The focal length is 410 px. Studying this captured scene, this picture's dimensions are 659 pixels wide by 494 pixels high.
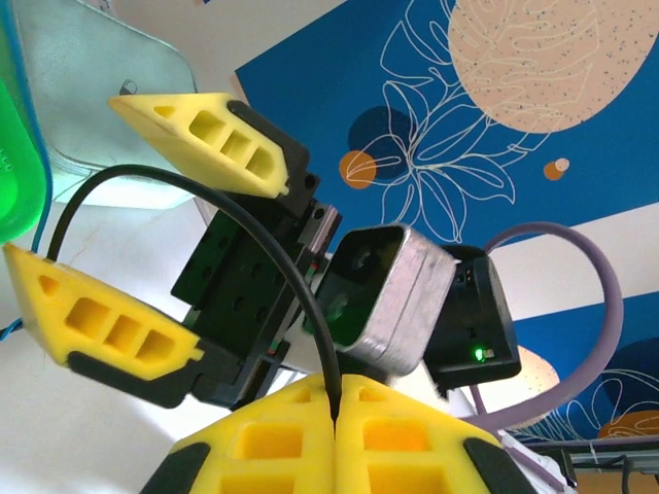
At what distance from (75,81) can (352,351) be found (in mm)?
485

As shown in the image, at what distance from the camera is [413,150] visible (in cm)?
60.9

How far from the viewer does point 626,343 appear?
59.1 cm

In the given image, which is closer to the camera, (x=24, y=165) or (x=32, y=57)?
(x=24, y=165)

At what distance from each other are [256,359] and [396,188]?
1.678ft

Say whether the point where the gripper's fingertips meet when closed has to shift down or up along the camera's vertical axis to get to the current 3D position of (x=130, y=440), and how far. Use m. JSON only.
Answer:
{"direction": "down", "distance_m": 0.194}

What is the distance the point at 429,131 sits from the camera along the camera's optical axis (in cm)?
59.2

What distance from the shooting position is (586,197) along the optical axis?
54.9cm

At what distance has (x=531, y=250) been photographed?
23.39 inches

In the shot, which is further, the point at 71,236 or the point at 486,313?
the point at 71,236

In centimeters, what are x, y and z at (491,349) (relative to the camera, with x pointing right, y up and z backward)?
(8.0, -5.1, -19.9)

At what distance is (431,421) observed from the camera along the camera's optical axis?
70 millimetres

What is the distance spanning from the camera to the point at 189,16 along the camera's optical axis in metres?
0.661

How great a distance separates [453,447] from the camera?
0.061 metres

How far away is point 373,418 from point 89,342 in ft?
0.316

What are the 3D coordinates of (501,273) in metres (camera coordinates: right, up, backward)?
(0.264, -0.041, -0.619)

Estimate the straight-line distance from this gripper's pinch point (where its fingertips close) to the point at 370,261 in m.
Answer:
0.052

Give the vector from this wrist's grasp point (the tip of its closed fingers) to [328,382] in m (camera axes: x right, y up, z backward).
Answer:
(-0.002, 0.007, 0.011)

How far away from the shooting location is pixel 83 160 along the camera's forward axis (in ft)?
1.390

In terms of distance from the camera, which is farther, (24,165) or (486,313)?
(24,165)

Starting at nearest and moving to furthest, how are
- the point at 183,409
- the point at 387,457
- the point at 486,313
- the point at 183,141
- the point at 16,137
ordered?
the point at 387,457 < the point at 183,141 < the point at 486,313 < the point at 16,137 < the point at 183,409

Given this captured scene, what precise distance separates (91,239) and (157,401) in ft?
1.447

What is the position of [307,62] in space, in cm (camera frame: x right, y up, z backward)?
(-3.5, 28.3, -62.1)

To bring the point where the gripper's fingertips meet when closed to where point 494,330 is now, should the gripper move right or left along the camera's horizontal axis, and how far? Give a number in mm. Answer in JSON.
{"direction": "right", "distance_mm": 78}

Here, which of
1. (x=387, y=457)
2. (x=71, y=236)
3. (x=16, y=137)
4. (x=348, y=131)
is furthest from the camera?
(x=348, y=131)

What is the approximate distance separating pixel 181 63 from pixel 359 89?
272mm

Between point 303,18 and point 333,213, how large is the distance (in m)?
0.532
